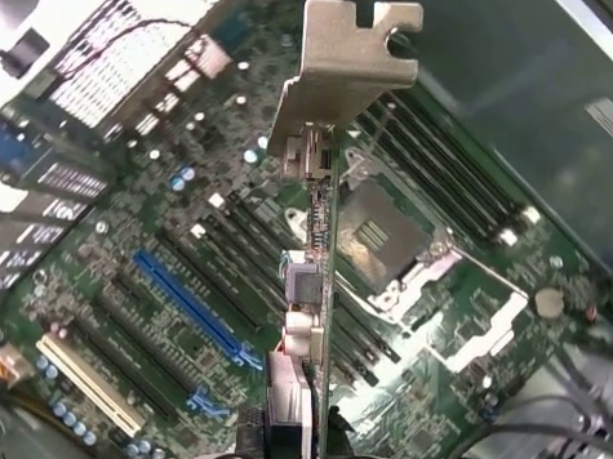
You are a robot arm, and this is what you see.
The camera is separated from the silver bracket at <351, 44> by 4.0in.
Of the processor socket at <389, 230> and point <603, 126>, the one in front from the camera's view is point <603, 126>.
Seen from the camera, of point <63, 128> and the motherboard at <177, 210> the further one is the motherboard at <177, 210>.
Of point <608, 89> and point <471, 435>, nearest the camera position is point <608, 89>.
